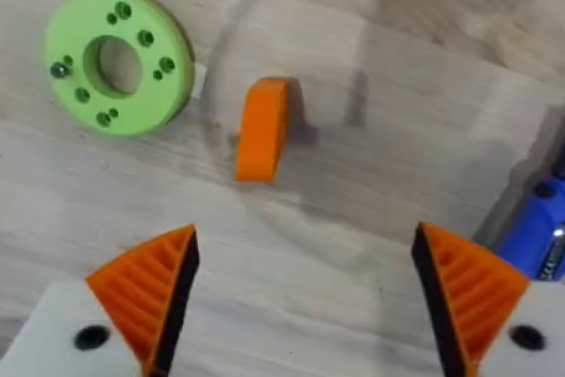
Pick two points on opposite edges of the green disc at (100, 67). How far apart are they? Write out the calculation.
Actual size ≈ 8.9 cm
Edge pixels: (46, 67), (192, 67)
Size in pixels = 192 - 46 = 146 px
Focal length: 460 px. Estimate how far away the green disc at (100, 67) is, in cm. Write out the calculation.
Depth = focal length * actual size / size in pixels = 460 * 8.9 / 146 = 28.0 cm
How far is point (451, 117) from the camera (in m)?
0.306
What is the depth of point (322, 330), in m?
0.384
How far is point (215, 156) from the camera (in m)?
0.325
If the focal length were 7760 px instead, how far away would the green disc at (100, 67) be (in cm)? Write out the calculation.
Depth = focal length * actual size / size in pixels = 7760 * 8.9 / 146 = 473.0 cm
